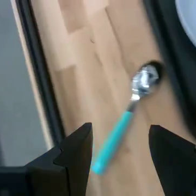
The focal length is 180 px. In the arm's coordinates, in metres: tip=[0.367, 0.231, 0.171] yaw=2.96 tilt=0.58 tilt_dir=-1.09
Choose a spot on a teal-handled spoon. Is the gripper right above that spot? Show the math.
Teal-handled spoon: at (125, 122)
Where the gripper would land: (152, 122)
Error right in the image ≈ -0.037 m
Error up in the image ≈ -0.001 m
Image right, in the arm's axes = (cos(yaw), sin(yaw)) = (cos(2.96), sin(2.96)) = (-0.984, 0.181)
Image up, in the arm's axes = (-sin(yaw), cos(yaw)) = (-0.181, -0.984)
Move = error right × image right + error up × image up = -0.037 × (-0.984, 0.181) + (-0.001) × (-0.181, -0.984) = (0.037, -0.006) m
New position = tip + move = (0.367, 0.231) + (0.037, -0.006) = (0.404, 0.225) m
Length of the move = √(0.037² + (-0.006)²) = 0.037 m
Lined up (within 0.02 m)? 0.037 ≥ 0.02, so no
